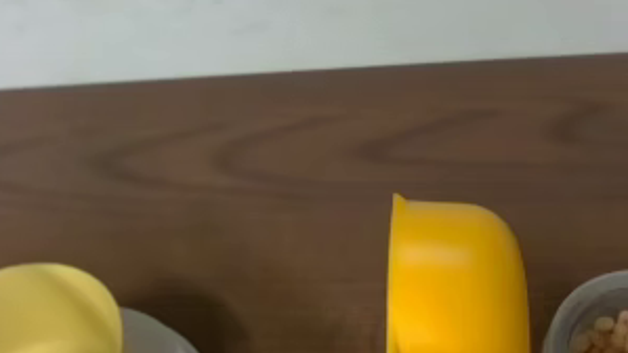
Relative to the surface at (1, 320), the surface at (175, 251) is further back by 0.109m.
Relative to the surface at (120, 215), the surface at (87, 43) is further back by 0.105m.
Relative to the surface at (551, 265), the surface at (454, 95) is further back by 0.136m.
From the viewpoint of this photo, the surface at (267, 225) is 0.442m away.
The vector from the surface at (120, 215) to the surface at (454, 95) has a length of 0.255m.
